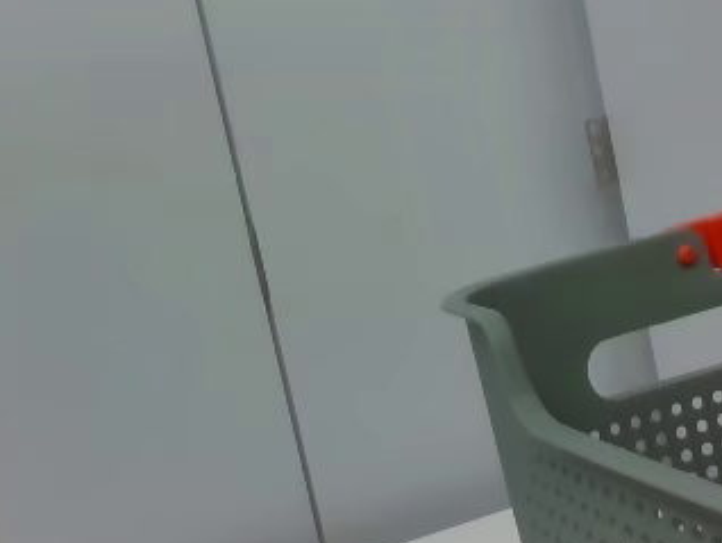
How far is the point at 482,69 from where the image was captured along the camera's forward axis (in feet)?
2.98

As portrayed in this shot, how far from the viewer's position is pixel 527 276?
1.908 feet

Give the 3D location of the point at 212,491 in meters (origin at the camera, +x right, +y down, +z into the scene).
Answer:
(-0.094, 0.139, 0.867)

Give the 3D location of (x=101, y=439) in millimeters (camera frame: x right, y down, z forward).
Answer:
(-159, 103, 839)

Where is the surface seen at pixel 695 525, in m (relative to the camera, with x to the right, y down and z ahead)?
(0.094, 0.071, 0.402)

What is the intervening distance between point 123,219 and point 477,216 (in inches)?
9.35

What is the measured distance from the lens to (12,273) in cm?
81.2

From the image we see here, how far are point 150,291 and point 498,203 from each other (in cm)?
24.1

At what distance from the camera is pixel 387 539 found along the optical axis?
0.91 meters

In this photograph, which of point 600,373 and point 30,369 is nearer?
point 30,369

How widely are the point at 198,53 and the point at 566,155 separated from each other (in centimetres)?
26.1

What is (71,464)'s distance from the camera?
0.83 m

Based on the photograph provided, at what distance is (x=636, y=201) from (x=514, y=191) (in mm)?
78

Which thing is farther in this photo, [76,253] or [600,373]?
[600,373]

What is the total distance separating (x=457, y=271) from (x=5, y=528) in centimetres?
33.1

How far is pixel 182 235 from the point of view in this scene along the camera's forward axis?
0.85 m

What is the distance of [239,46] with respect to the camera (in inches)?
33.49

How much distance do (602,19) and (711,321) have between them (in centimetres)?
20.4

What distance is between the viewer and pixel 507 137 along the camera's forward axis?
36.18 inches

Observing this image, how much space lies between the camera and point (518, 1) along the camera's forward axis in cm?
91.2
